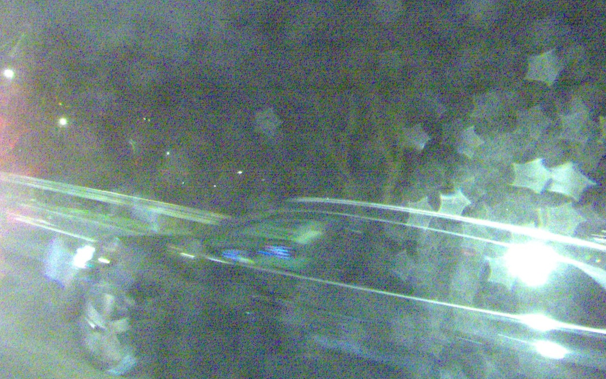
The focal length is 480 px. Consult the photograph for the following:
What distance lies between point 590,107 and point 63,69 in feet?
101

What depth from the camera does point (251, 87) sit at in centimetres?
1969

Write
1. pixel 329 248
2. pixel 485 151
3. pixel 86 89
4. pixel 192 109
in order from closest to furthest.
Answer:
pixel 329 248
pixel 485 151
pixel 192 109
pixel 86 89

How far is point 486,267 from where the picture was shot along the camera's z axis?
2.38 m

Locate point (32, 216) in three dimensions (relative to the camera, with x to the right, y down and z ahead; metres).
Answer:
(-6.84, 0.65, 12.20)

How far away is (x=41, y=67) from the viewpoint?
37.3 metres

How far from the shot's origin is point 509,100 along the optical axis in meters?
11.9

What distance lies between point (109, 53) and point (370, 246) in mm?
32990

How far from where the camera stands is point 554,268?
90.7 inches

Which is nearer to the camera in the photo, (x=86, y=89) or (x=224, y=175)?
(x=224, y=175)

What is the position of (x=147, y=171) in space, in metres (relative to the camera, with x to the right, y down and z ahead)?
(-6.00, -0.68, 18.51)

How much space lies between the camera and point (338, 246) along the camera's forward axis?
9.21 ft

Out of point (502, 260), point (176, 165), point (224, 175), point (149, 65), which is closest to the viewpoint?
point (502, 260)

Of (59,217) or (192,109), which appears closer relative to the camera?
(59,217)

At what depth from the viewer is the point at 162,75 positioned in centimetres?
3912

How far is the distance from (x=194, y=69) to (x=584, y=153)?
31390mm

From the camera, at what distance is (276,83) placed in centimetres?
2130

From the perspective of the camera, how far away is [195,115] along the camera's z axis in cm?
1809

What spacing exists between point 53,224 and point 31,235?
7.28 ft

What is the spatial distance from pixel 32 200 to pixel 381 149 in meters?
10.9

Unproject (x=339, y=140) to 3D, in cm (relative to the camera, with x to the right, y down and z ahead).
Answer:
(124, -162, 1633)

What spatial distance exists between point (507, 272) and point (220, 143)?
1760 centimetres

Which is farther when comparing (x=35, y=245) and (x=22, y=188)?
(x=22, y=188)
